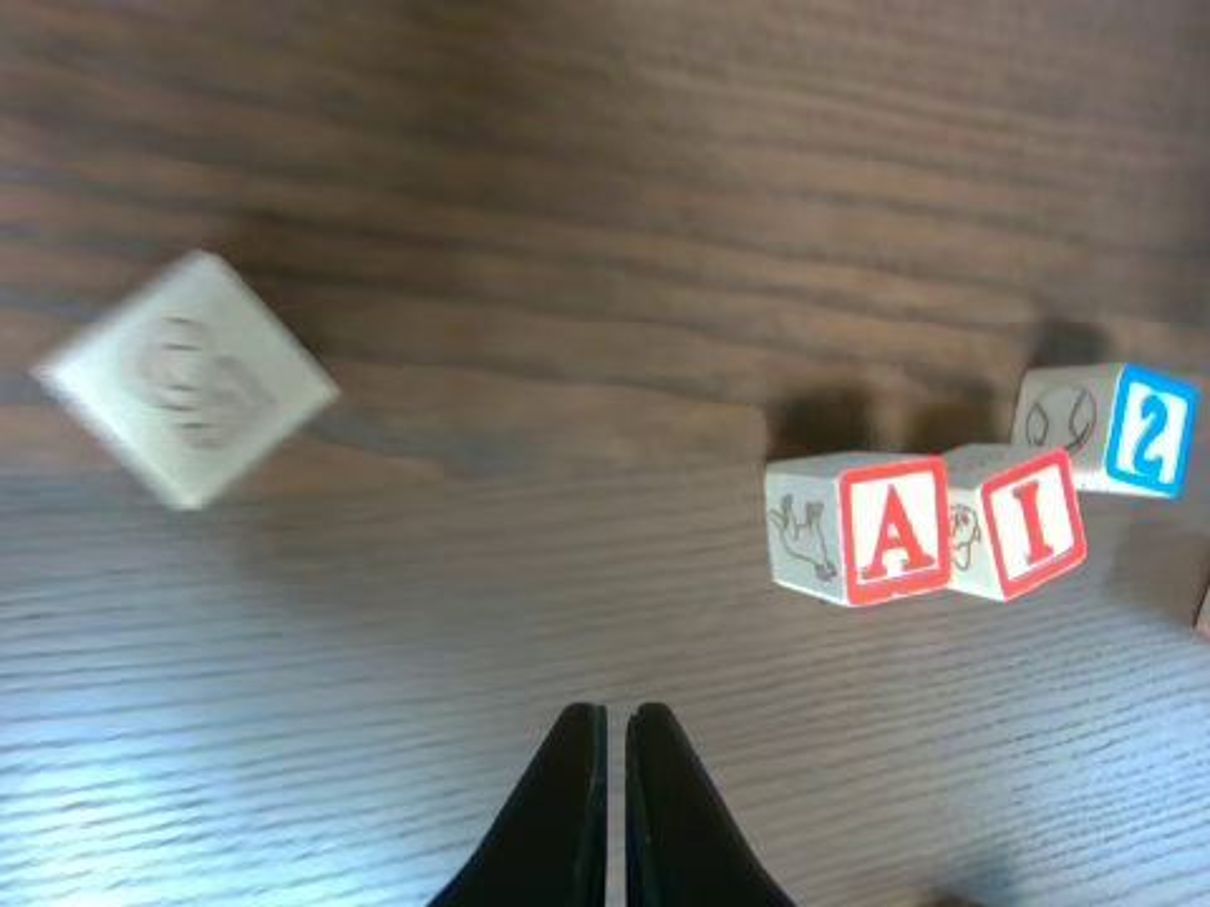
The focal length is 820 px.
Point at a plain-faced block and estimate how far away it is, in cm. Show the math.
Pixel: (190, 379)
Edge pixels: (119, 305), (257, 462)
Size in pixels = √((257 − 119)² + (462 − 305)²) = 209 px
Actual size ≈ 3.1 cm
Depth = focal length × actual size ÷ size in pixels = 820 × 3.1 ÷ 209 = 12.2 cm
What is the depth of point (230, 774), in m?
0.159
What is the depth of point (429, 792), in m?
0.174
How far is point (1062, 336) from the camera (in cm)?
23.8
